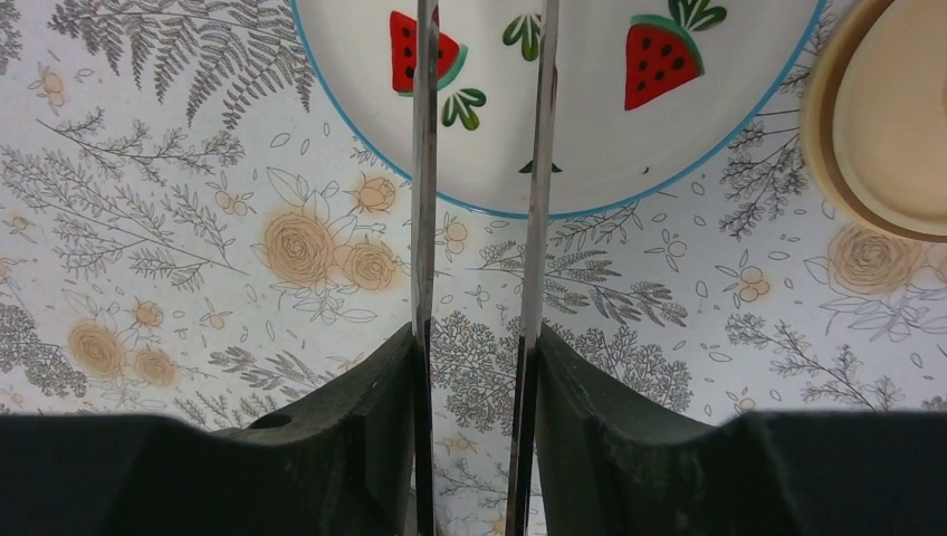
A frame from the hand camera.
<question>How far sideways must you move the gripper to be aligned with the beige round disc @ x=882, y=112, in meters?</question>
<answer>It comes to 0.158 m to the right.</answer>
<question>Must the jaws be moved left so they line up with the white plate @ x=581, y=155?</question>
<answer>no</answer>
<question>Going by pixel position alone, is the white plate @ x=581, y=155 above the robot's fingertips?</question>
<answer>Yes.</answer>
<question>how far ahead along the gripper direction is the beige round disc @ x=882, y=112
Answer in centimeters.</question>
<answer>It's 8.5 cm.</answer>
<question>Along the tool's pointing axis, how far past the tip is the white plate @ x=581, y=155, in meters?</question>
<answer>Estimated 0.093 m.</answer>
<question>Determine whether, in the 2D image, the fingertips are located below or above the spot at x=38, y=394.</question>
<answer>The fingertips appear above the spot at x=38, y=394 in the 2D image.</answer>
